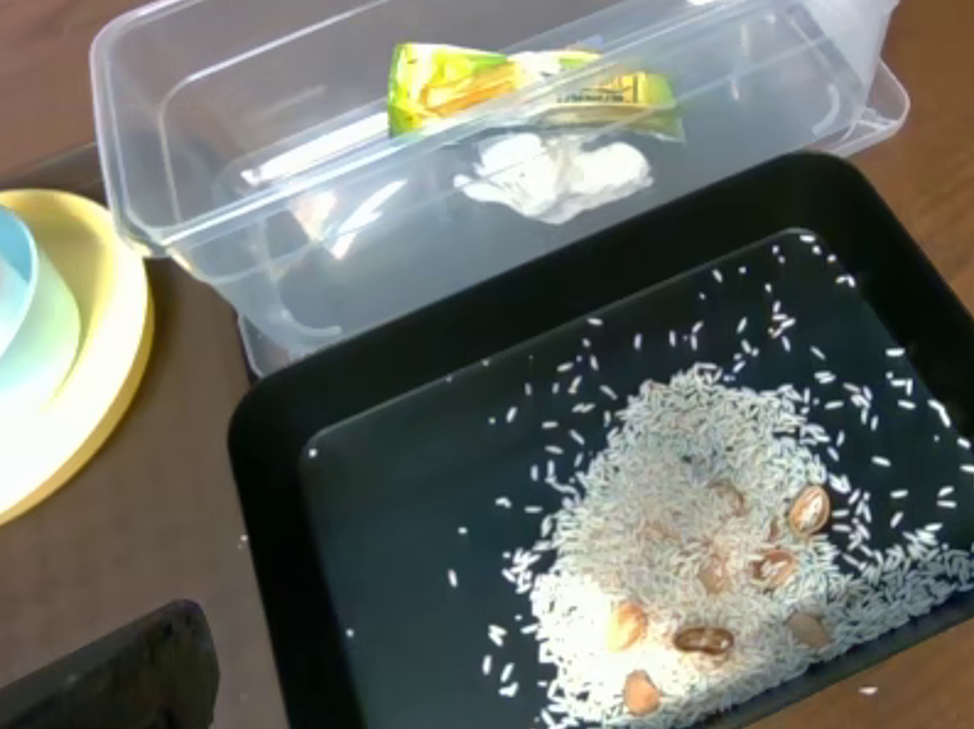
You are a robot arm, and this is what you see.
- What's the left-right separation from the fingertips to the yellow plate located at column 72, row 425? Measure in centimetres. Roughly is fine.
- 23cm left.
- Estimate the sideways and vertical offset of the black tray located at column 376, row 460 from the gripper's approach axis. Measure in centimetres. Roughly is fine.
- 9cm left, then 9cm down.
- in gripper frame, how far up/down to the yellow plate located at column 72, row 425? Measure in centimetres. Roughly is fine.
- 9cm down.
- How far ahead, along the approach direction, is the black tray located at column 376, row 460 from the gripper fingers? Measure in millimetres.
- 213mm.
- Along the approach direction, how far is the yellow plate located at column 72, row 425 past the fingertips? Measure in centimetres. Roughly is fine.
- 23cm.
